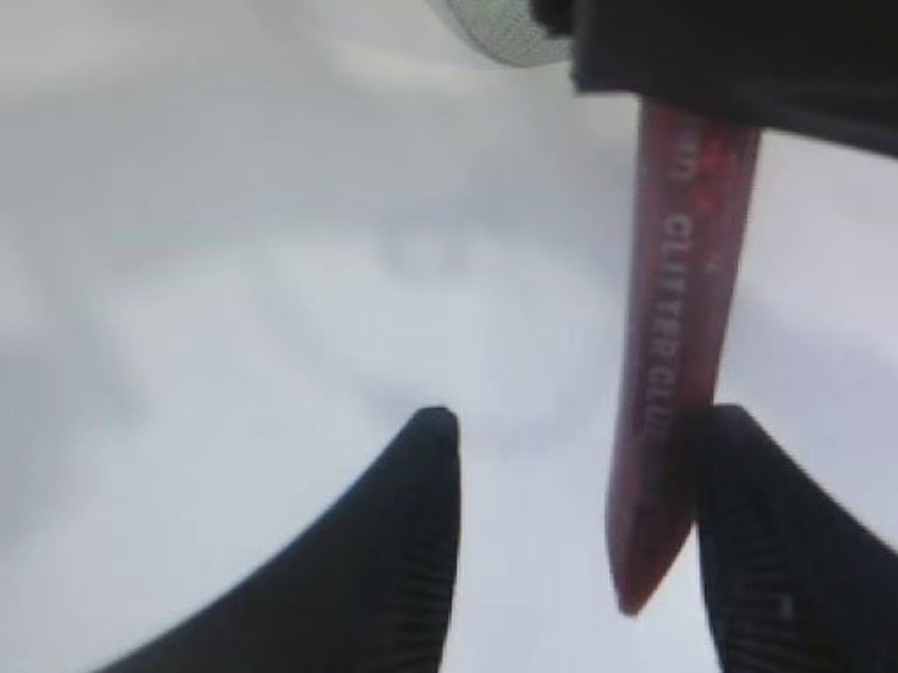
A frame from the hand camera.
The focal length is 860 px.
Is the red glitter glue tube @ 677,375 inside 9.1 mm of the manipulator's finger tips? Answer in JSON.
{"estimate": false}

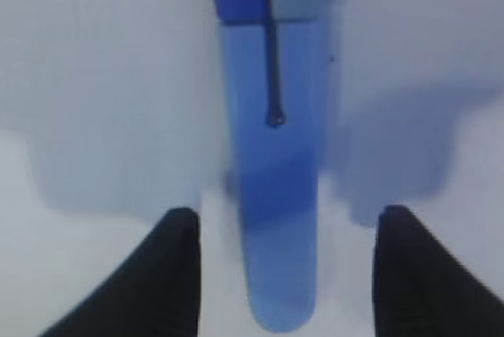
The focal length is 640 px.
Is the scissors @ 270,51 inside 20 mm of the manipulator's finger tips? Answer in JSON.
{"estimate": false}

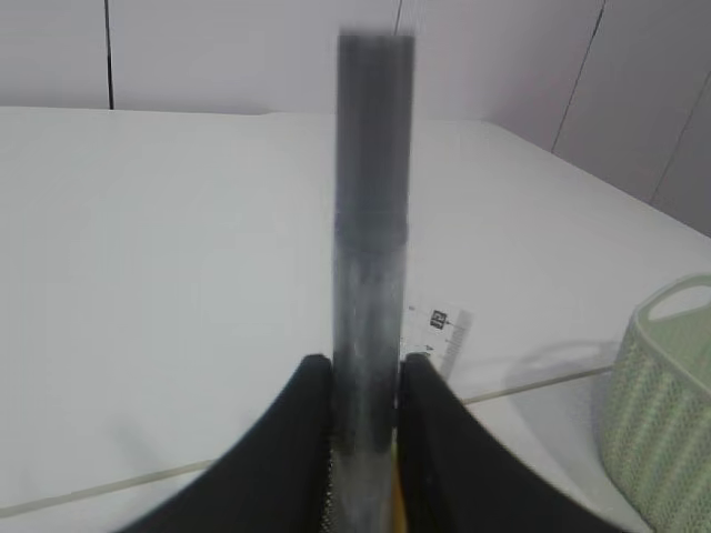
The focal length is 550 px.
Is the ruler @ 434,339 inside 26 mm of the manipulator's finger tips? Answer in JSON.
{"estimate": false}

